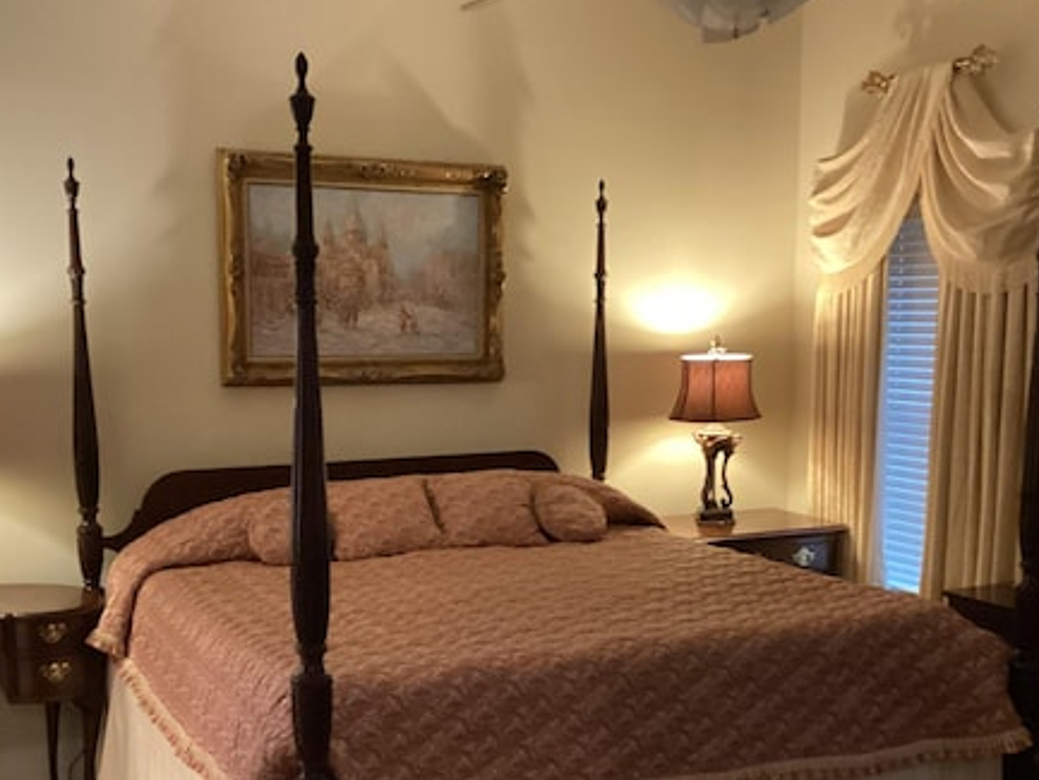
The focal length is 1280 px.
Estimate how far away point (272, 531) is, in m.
3.85
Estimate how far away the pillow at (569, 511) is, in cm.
421.9
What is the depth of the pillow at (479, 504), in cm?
416.0
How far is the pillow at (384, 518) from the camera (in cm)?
402.3
